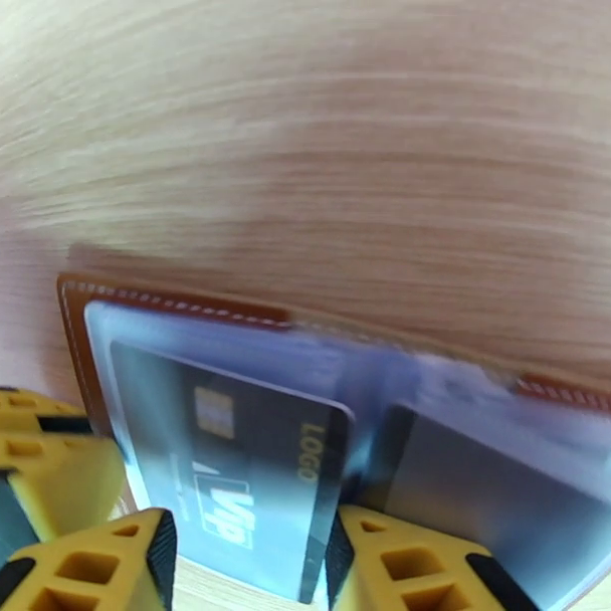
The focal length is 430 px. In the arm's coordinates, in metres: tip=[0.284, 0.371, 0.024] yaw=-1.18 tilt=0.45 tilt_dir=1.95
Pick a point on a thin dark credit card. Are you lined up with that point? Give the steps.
Thin dark credit card: at (239, 454)
Going straight down, the gripper lands at: (258, 517)
Offset right in the image: about -0.005 m
Offset up in the image: about 0.019 m
Image right, in the arm's axes = (cos(yaw), sin(yaw)) = (cos(-1.18), sin(-1.18)) = (0.381, -0.925)
Image up, in the arm's axes = (-sin(yaw), cos(yaw)) = (0.925, 0.381)
Move = offset right * image right + offset up * image up = -0.005 * (0.381, -0.925) + 0.019 * (0.925, 0.381) = (0.016, 0.012) m
New position = tip + move = (0.284, 0.371) + (0.016, 0.012) = (0.300, 0.383) m
Distance to move = sqrt(0.016^2 + 0.012^2) = 0.02000 m
Lined up (within 0.02 m)? 0.02000 >= 0.02, so no
